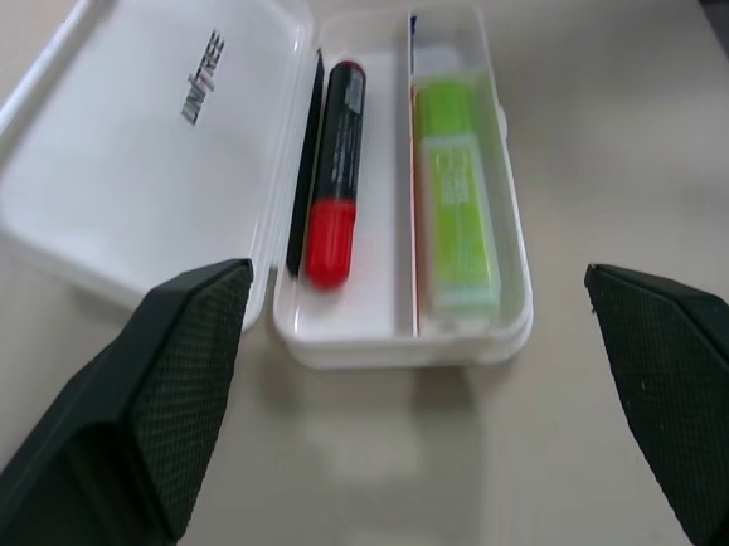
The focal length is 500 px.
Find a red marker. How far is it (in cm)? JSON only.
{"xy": [333, 211], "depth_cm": 18.1}
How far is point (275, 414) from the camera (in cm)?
15.7
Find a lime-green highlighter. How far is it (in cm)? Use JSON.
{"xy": [458, 269], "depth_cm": 16.5}
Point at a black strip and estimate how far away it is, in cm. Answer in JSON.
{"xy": [314, 123], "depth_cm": 22.1}
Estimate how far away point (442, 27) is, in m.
0.260
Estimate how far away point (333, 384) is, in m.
0.162
